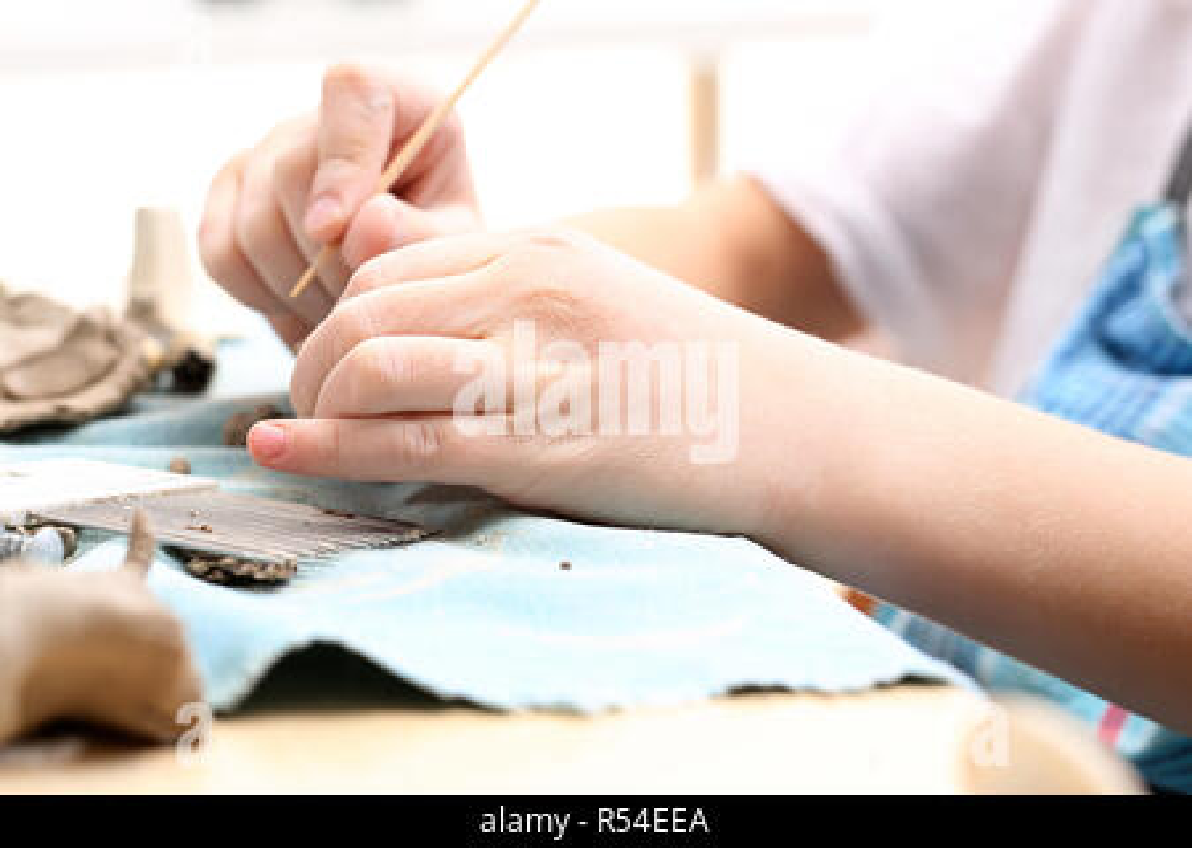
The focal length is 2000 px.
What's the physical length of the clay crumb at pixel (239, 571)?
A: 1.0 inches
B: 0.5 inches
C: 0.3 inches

A

